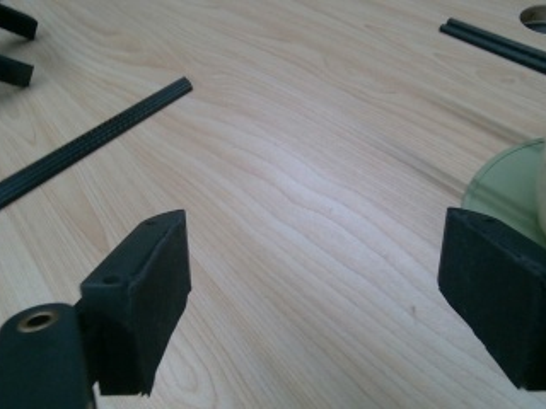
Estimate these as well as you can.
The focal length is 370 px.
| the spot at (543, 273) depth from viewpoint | 6.7 cm |
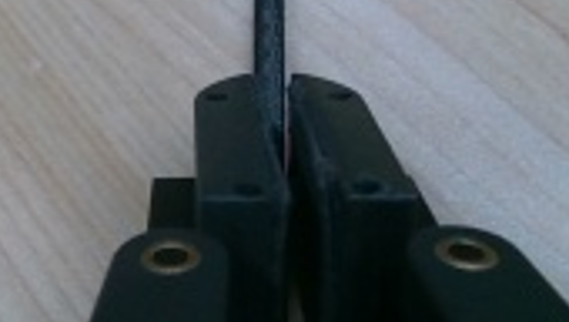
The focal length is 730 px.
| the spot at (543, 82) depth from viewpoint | 12.3 cm |
